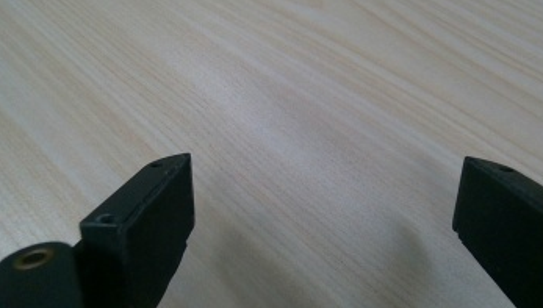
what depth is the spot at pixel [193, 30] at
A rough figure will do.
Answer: Around 16 centimeters.
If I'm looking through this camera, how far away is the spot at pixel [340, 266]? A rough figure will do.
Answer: I'd say 11 centimeters.
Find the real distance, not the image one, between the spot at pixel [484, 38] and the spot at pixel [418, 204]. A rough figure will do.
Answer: Approximately 9 centimeters.
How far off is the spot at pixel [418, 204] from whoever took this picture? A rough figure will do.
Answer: Looks like 12 centimeters.
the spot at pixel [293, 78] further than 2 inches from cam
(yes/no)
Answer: Yes
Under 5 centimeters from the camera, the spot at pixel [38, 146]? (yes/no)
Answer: No
